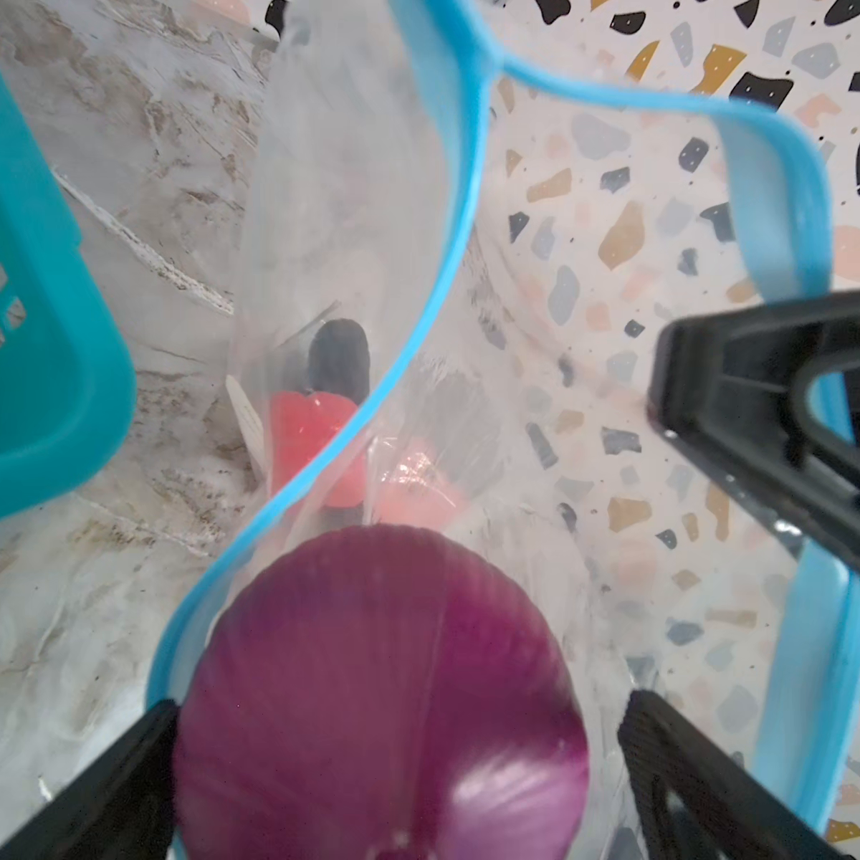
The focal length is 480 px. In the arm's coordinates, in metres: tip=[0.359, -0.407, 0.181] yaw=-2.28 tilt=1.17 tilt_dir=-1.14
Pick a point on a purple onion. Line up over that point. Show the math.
Purple onion: at (380, 671)
Spot straight below the gripper: (399, 733)
Offset right in the image ≈ -0.024 m
Offset up in the image ≈ 0.007 m
Image right, in the arm's axes = (cos(yaw), sin(yaw)) = (cos(-2.28), sin(-2.28)) = (-0.651, -0.759)
Image up, in the arm's axes = (-sin(yaw), cos(yaw)) = (0.759, -0.651)
Move = offset right × image right + offset up × image up = -0.024 × (-0.651, -0.759) + 0.007 × (0.759, -0.651) = (0.021, 0.014) m
New position = tip + move = (0.359, -0.407) + (0.021, 0.014) = (0.380, -0.393) m
Distance to move = √(0.021² + 0.014²) = 0.025 m
Lined up to begin with (within 0.02 m)? 0.025 ≥ 0.02, so no
